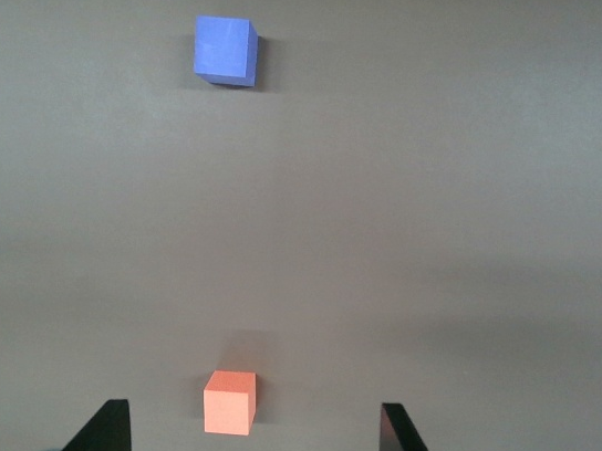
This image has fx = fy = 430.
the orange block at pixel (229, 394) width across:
68 mm.
